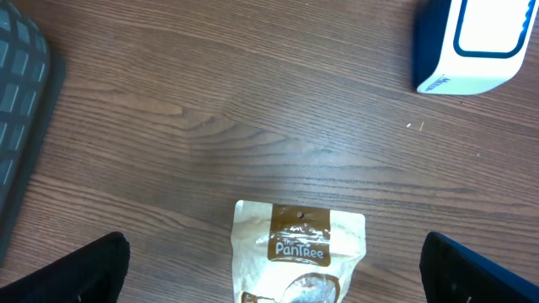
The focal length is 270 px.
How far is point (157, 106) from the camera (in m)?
0.332
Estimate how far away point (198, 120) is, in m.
0.332
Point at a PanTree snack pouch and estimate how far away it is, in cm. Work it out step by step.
Pixel: (298, 243)
Opposite edges: (233, 251), (365, 251)
Apparent size = 365 - 233 = 132 px
Physical size ≈ 15.6 cm
Distance = focal length × physical size / apparent size = 270 × 15.6 / 132 = 31.9 cm
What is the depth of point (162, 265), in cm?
32.2
